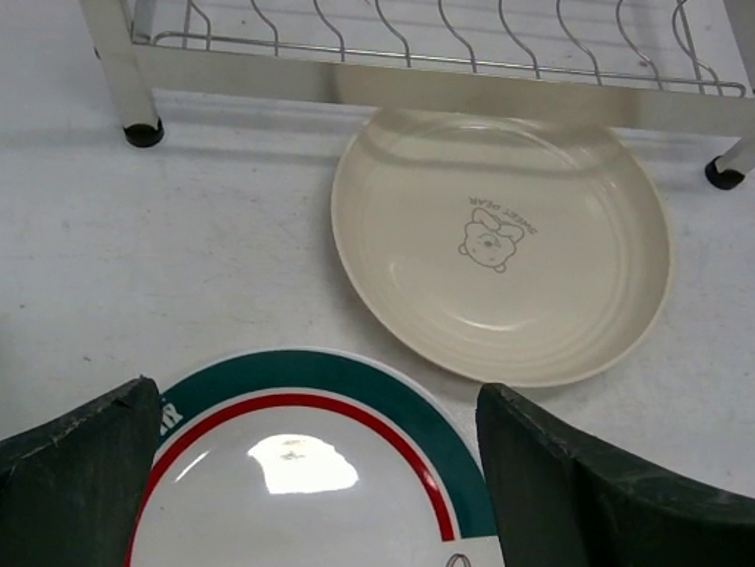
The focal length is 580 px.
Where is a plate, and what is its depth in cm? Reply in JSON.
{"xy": [505, 243], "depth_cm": 34.6}
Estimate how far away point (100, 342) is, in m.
0.308
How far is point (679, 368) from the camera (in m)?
0.334
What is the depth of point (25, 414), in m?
0.291
